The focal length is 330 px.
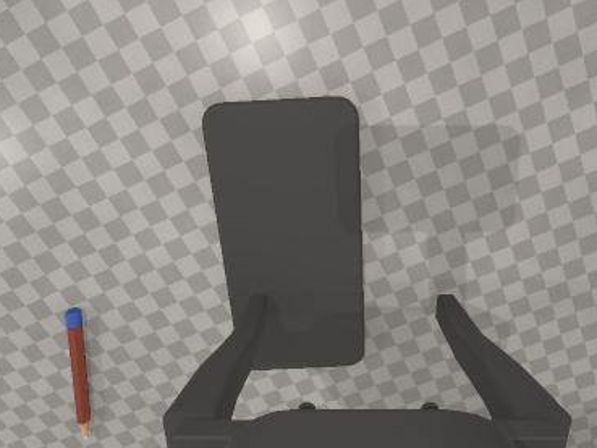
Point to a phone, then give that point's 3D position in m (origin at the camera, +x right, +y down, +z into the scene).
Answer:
(292, 224), at (-0.002, -0.001, 0.159)

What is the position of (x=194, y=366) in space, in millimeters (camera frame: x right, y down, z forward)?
(-57, 80, 205)

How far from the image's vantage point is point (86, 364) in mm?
209

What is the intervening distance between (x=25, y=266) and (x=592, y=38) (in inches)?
11.45

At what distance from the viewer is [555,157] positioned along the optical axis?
0.474 feet

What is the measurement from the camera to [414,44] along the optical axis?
0.434ft

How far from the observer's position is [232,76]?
0.144 metres

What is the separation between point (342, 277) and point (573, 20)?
153mm

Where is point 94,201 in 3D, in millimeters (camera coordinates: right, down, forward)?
(-98, -12, 171)

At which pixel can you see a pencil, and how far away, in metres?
(78,367), 0.202 metres

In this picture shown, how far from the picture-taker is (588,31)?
0.407 ft

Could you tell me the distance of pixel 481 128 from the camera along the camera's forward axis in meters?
0.143

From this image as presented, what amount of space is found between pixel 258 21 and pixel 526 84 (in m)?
0.121

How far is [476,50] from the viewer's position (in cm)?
13.1

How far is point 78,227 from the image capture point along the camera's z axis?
0.177 meters
